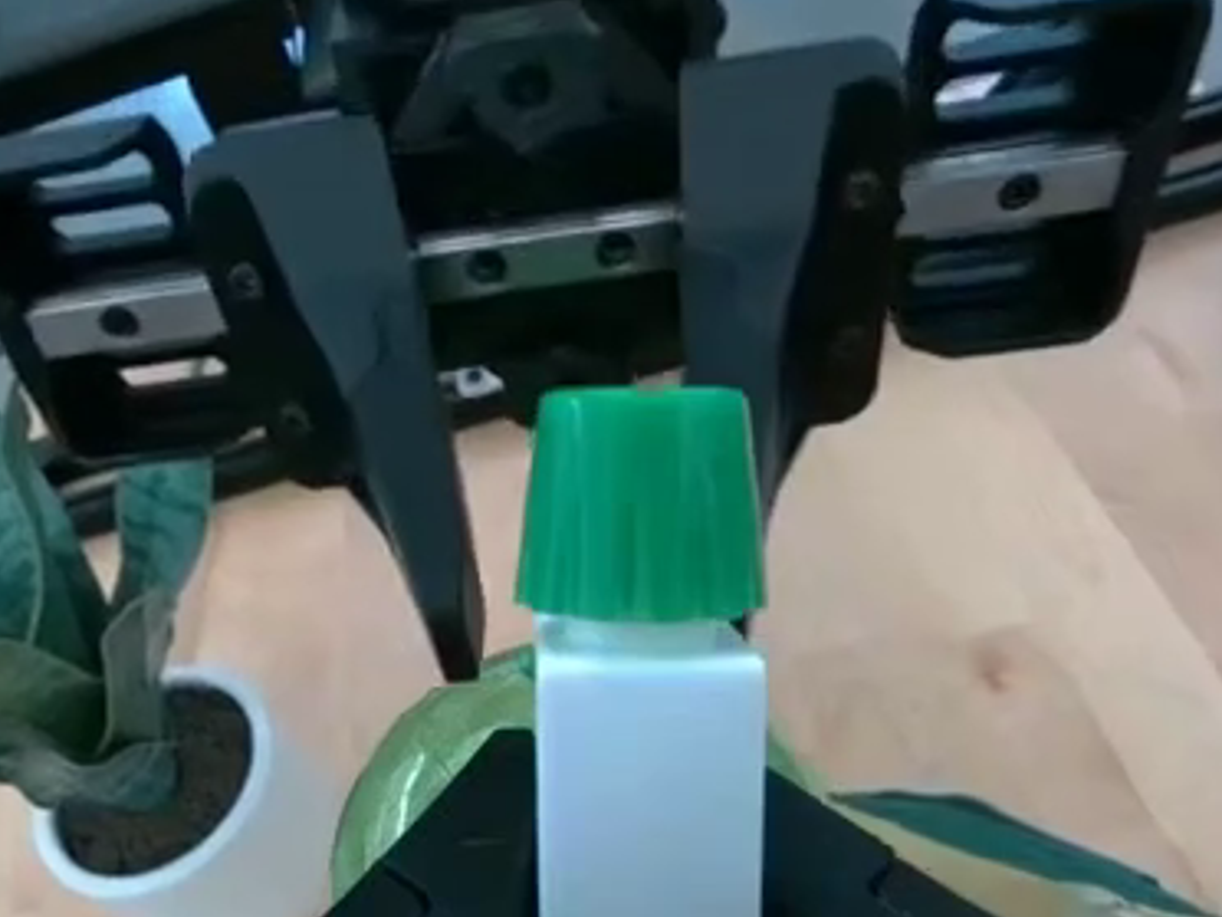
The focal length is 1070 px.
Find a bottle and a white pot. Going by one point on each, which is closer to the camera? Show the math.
Bottle: at (645, 520), depth ≈ 6.9 cm
White pot: at (221, 902), depth ≈ 37.2 cm
Depths: 6.9 < 37.2
Answer: bottle
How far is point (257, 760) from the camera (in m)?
0.373
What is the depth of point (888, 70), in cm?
13.7
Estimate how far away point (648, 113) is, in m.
0.160
